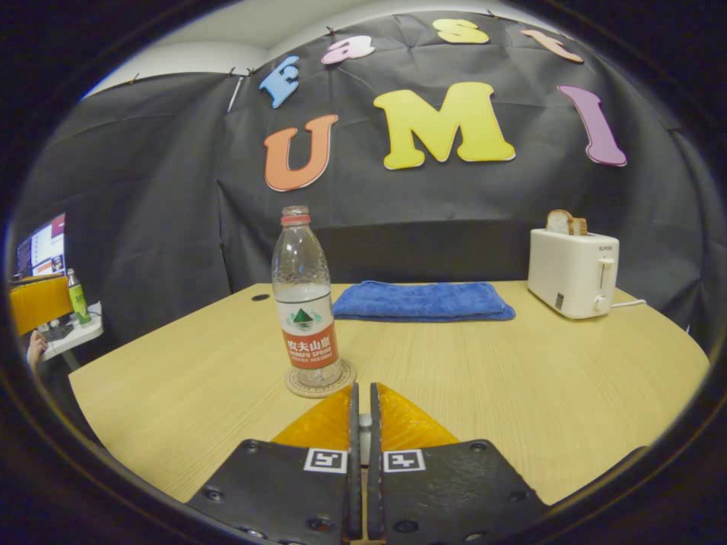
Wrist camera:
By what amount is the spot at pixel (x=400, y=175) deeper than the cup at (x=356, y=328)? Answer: No cup visible.
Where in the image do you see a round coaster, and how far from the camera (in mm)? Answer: (x=320, y=384), 264 millimetres
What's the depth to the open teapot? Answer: Not found.
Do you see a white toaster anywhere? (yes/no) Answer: Yes.
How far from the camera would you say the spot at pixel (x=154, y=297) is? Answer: 825 millimetres.
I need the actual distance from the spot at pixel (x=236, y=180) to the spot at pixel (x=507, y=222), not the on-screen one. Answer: 927 millimetres.
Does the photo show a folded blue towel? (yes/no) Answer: Yes.
